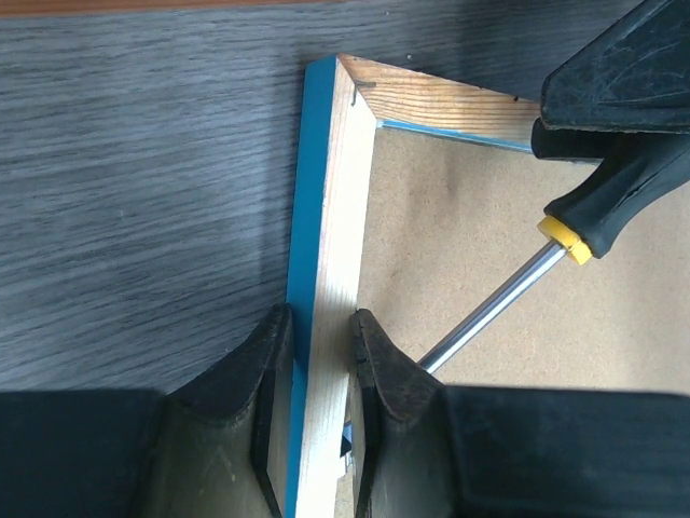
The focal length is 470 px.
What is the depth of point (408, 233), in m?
0.160
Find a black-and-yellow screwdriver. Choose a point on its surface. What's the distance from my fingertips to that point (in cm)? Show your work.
Where the fingertips would meet: pixel (318, 318), depth ≈ 14.9 cm
Black-and-yellow screwdriver: pixel (651, 161), depth ≈ 12.0 cm
Ahead = object depth - fingertip depth = 12.0 - 14.9 = -2.9 cm
Right of the fingertips ≈ 8.7 cm
Down from the fingertips ≈ -4.4 cm
Distance = √(ahead² + right² + down²) = √((-2.9)² + 8.7² + (-4.4)²) = 10.2 cm
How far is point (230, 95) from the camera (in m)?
0.132
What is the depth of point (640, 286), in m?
0.232
